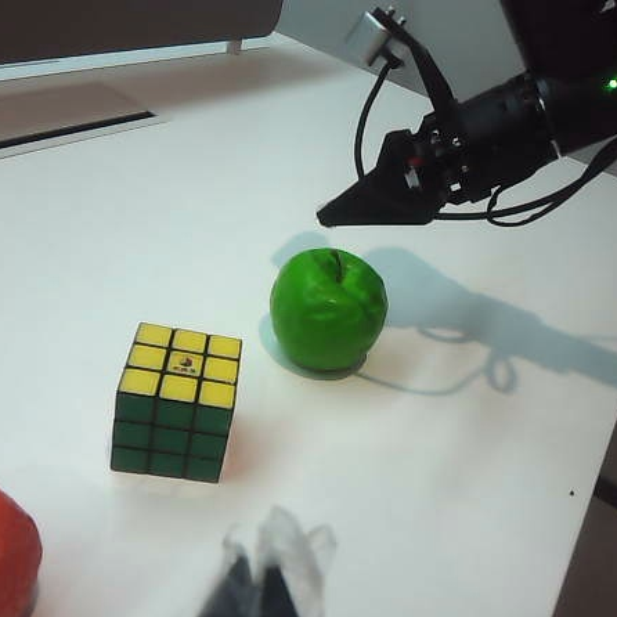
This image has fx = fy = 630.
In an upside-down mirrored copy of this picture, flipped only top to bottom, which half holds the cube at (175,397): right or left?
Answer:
Left.
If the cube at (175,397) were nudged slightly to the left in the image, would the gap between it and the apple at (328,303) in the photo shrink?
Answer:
No.
